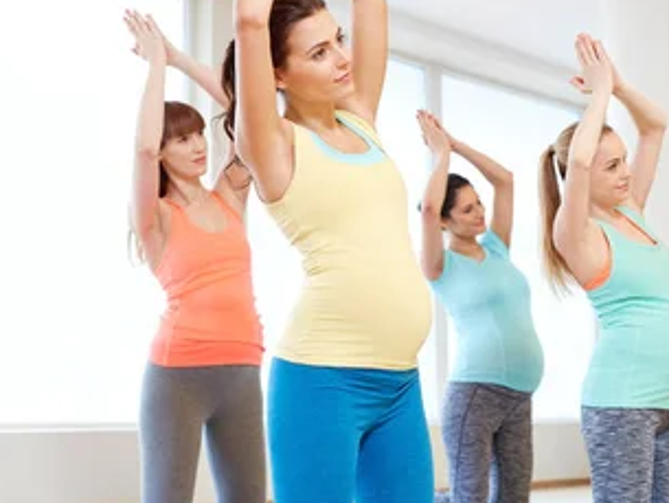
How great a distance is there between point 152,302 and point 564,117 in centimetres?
349

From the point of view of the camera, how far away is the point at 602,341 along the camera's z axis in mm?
2930

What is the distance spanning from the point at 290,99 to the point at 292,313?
0.41 meters

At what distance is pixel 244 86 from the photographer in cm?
200

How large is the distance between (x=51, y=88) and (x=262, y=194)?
127 inches

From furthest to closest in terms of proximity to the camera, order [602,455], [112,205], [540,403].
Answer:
[540,403]
[112,205]
[602,455]

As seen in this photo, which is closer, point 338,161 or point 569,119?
point 338,161

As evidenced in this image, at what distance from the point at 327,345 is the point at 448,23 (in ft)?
15.1

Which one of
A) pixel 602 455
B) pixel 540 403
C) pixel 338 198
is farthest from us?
pixel 540 403

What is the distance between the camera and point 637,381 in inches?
111

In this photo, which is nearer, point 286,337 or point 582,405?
point 286,337

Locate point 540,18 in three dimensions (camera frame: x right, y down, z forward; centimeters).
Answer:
(111, -125, 637)

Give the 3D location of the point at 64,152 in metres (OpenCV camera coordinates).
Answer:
(-1.13, -0.42, 5.09)

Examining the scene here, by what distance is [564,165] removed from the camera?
9.94 feet

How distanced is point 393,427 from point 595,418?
873 mm

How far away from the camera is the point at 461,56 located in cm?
676

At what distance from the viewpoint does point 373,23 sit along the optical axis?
2297 millimetres

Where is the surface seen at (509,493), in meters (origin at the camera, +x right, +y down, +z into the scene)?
(0.56, 0.77, 3.83)

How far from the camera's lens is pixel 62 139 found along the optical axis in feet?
16.7

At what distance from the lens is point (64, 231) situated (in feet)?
16.6

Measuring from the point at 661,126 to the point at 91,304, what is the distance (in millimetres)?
2788

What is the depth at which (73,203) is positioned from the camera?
16.7ft

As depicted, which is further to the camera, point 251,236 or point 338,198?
point 251,236
